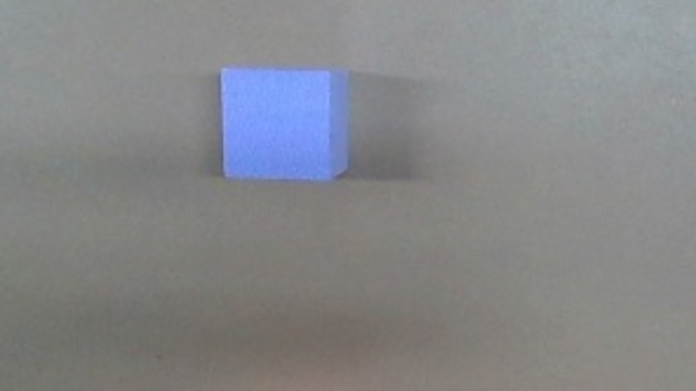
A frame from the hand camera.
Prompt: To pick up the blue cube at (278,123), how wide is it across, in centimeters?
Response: 6.7 cm

